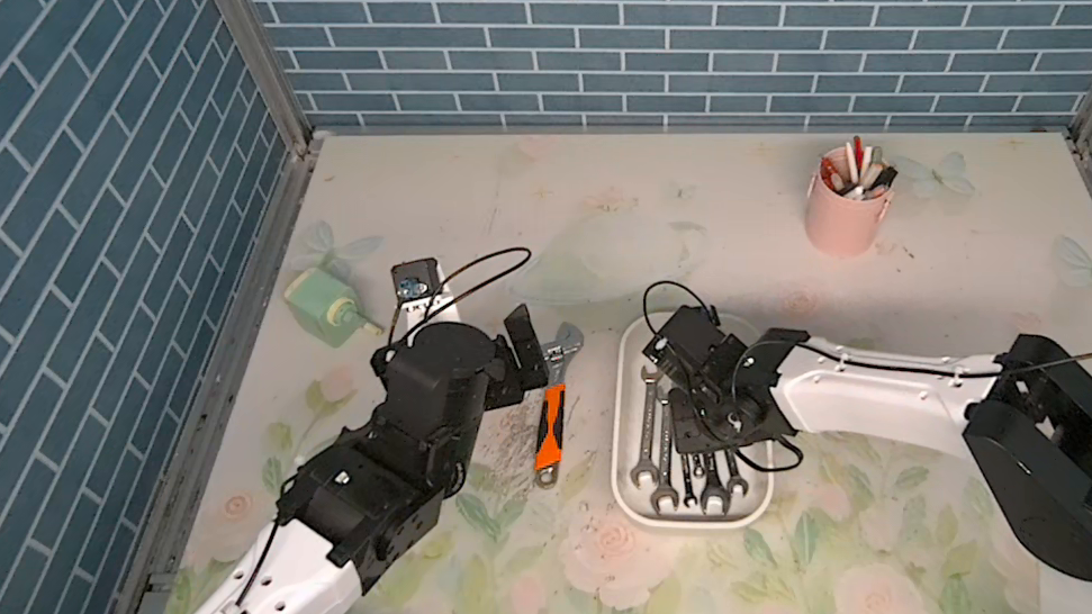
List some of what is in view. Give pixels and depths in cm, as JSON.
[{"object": "pink pen cup", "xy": [841, 220], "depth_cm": 103.6}]
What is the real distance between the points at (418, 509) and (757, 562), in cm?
42.8
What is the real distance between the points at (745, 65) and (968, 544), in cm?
66.4
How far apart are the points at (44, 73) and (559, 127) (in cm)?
65.9
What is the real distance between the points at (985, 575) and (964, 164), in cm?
57.8
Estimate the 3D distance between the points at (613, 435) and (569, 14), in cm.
55.9
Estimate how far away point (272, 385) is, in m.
0.967
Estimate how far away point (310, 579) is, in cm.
49.8
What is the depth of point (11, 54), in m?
0.716
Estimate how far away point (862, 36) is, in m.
1.132
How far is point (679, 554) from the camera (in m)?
0.852
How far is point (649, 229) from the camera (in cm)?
112.1
